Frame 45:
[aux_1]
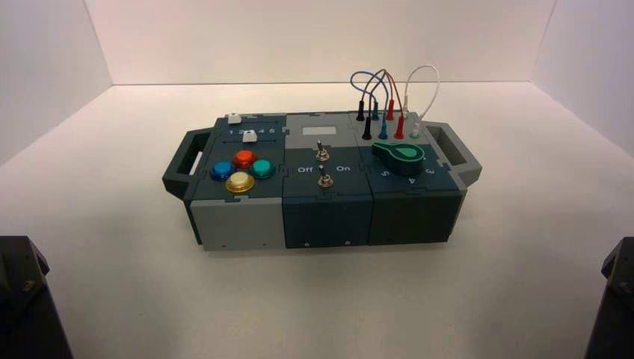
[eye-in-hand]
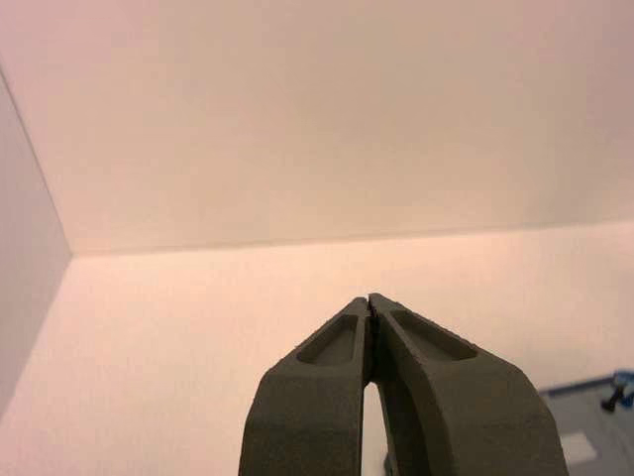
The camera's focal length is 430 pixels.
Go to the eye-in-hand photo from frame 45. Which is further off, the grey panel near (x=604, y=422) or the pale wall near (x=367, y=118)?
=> pale wall
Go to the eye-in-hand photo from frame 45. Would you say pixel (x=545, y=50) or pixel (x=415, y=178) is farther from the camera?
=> pixel (x=415, y=178)
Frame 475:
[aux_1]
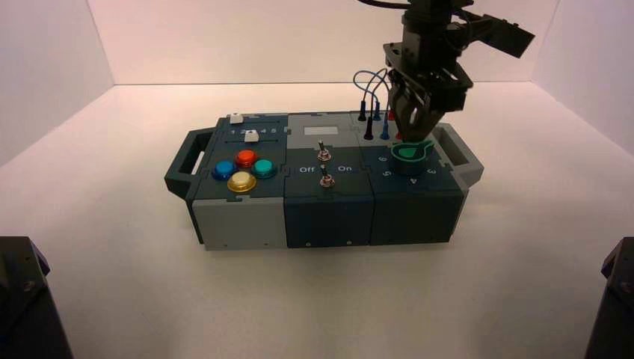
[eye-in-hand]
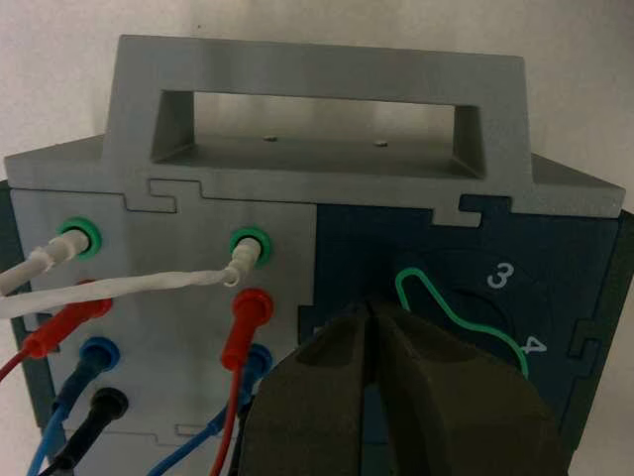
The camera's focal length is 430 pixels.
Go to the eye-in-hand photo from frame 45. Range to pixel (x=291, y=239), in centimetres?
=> 72.7
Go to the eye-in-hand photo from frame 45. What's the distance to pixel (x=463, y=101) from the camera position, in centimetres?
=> 60.8
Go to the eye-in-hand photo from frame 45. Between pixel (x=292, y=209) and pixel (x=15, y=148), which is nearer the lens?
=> pixel (x=15, y=148)
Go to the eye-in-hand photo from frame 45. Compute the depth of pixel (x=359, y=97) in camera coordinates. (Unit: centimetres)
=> 58.4
